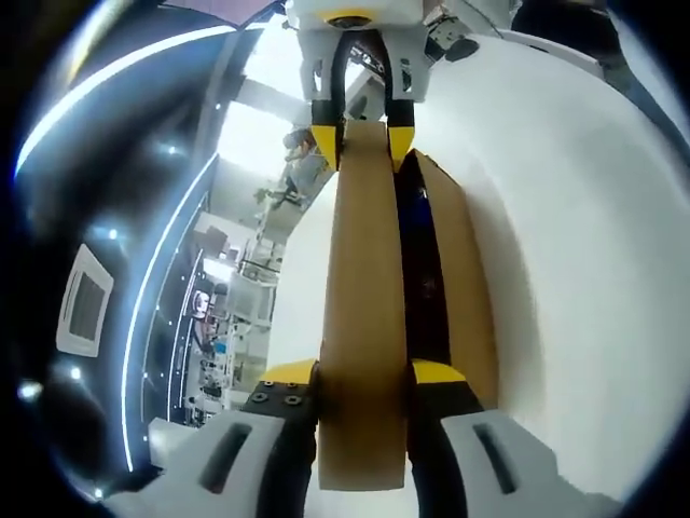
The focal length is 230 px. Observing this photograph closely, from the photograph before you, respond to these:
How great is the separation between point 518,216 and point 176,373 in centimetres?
591.9

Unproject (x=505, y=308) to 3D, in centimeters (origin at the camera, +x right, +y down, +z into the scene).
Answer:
(14.7, 4.2, 18.9)

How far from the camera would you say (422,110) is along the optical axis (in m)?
0.426

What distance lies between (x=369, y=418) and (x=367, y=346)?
3.6cm

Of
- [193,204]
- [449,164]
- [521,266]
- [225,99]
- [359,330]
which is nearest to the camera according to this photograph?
[359,330]

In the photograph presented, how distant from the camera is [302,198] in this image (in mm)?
3205

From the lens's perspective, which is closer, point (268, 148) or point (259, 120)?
point (259, 120)

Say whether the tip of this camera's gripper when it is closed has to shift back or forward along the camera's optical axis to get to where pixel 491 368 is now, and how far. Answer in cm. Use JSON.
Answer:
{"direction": "forward", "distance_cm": 4.2}

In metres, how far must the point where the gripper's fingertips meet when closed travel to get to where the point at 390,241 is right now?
0.070

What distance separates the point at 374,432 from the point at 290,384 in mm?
46

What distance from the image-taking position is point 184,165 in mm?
3203

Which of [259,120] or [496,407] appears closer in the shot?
[496,407]

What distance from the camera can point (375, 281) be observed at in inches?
4.88

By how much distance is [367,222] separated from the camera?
14.1cm

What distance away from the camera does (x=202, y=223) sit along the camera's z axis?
164.27 inches

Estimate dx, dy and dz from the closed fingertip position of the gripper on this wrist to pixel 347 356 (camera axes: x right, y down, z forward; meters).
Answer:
(-0.002, -0.006, -0.019)

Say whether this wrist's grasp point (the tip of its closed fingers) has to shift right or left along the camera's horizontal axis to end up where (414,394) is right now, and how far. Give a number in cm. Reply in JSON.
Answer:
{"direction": "right", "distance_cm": 2.7}

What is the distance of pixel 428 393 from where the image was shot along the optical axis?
78mm

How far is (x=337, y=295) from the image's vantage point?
12.0 cm

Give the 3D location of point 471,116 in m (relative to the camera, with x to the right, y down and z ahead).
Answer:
(0.194, -0.251, 0.290)

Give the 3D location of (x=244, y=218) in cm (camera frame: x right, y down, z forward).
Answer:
(-249.7, -103.7, 459.3)

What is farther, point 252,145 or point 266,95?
point 252,145

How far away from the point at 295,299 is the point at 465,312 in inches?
24.50

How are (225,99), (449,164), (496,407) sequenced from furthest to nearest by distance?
1. (225,99)
2. (449,164)
3. (496,407)

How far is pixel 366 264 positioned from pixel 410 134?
0.370 feet

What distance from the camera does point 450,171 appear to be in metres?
0.309

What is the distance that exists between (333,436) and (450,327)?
103mm
